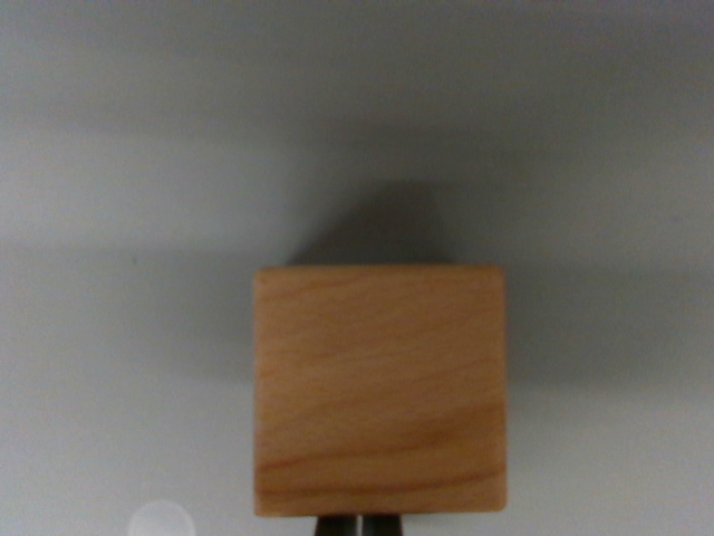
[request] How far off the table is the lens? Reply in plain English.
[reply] The lens's height over the table is 16.0 centimetres.
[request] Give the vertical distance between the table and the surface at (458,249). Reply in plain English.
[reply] Relative to the table, the height of the surface at (458,249) is 0.0 centimetres.
